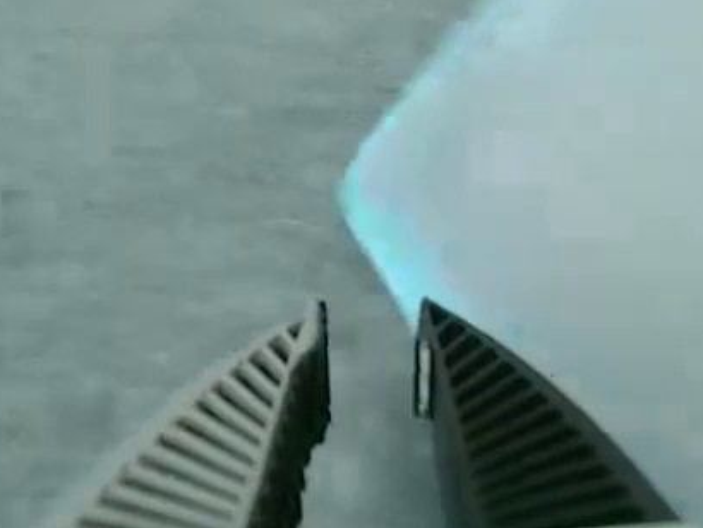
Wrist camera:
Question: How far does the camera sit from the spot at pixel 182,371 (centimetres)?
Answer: About 23.0 centimetres

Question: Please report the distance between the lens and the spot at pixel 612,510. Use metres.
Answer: About 0.083 metres

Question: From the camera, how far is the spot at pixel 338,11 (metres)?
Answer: About 0.333 metres

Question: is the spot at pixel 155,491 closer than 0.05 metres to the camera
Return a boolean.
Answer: False

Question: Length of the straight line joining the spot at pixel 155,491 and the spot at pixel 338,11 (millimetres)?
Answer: About 279 millimetres

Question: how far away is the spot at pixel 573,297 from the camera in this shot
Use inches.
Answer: About 9.3 inches

